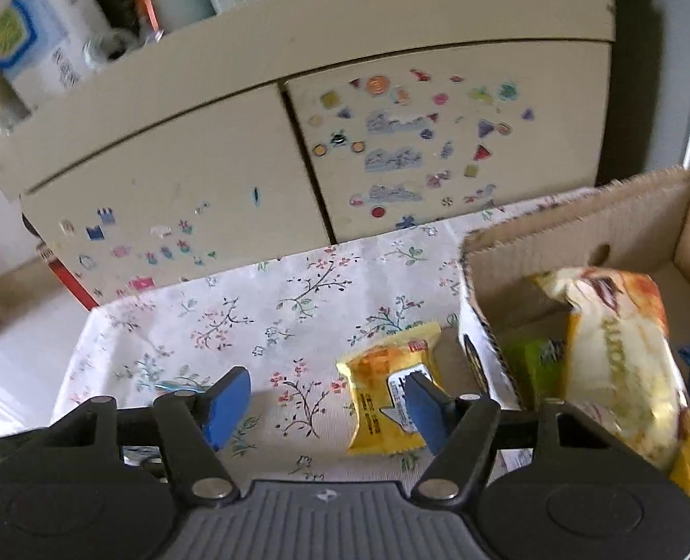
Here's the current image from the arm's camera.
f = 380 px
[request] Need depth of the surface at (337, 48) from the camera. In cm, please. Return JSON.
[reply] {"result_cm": 21.6}
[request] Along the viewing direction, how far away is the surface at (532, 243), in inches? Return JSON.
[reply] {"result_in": 6.7}
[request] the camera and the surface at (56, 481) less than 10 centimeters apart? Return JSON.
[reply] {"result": true}
